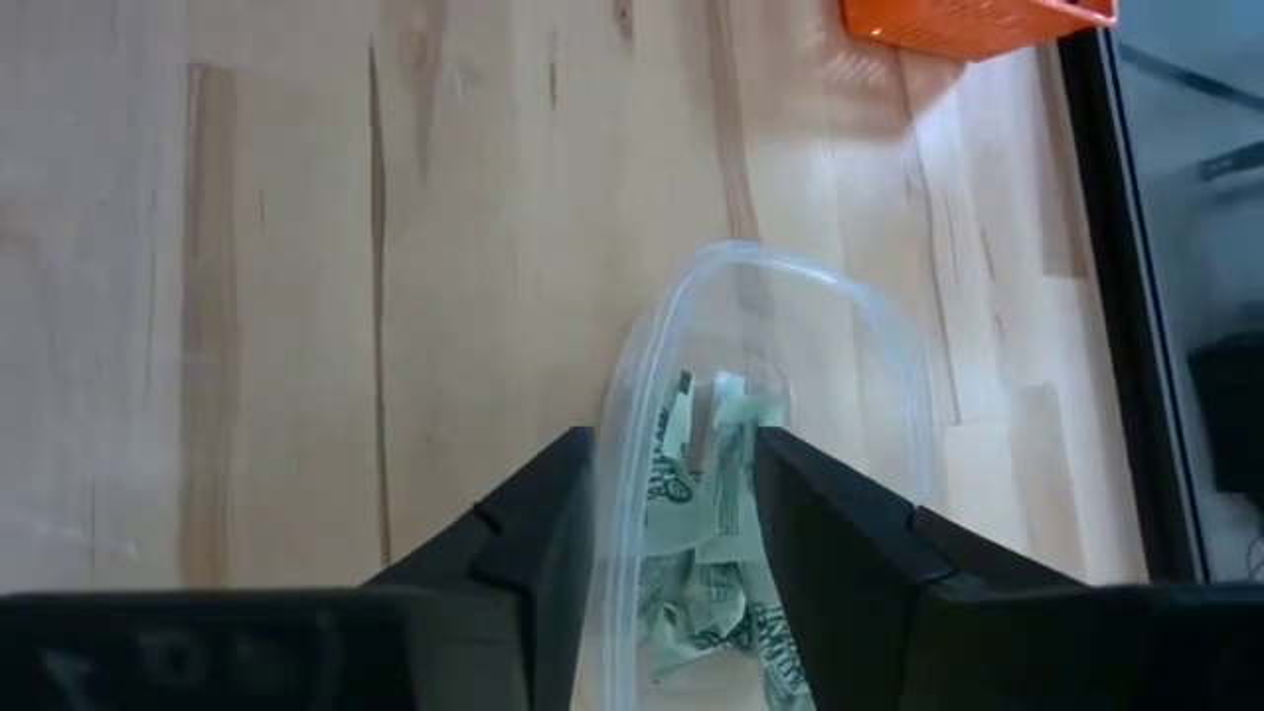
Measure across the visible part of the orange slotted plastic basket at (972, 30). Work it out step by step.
True span ≈ 9.6 cm
Edges: (848, 30), (1077, 30)
Span in the image = 1077 − 848 = 229 px
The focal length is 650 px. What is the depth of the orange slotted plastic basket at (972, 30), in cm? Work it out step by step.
Depth = focal length × true span / span in the image = 650 × 9.6 / 229 = 27.2 cm
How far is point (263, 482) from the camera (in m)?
0.155
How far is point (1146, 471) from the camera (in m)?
0.319
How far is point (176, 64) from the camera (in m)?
0.160
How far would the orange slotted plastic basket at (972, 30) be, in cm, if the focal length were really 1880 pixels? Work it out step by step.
Depth = focal length × true span / span in the image = 1880 × 9.6 / 229 = 78.8 cm
